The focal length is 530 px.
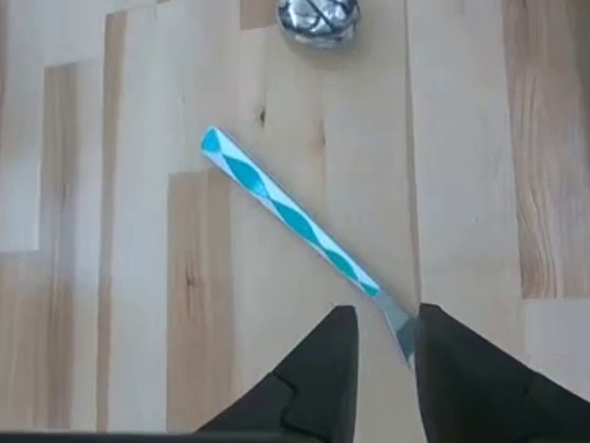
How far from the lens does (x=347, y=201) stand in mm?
255

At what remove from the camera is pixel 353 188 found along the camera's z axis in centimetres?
25.5

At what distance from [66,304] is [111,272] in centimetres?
3.5

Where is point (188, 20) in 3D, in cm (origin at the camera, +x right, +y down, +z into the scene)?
(-5.8, -11.2, 30.1)

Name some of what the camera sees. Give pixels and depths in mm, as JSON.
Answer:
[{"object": "teal-striped handle", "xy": [291, 216], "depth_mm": 255}]

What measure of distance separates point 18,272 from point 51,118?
0.093 m

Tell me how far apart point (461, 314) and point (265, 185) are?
11.0 centimetres

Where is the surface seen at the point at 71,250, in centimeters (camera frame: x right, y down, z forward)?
(-12.6, 1.7, 31.0)

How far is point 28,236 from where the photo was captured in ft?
1.057

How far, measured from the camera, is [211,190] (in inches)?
11.12

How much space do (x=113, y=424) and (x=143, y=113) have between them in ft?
0.555

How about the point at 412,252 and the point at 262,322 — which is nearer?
the point at 412,252

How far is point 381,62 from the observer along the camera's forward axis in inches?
10.15

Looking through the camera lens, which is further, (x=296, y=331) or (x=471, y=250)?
(x=296, y=331)

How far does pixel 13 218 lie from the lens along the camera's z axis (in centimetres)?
32.8

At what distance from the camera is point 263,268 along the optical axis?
0.873 ft

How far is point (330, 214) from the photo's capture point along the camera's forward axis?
0.843 feet

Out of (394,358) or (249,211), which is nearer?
(394,358)
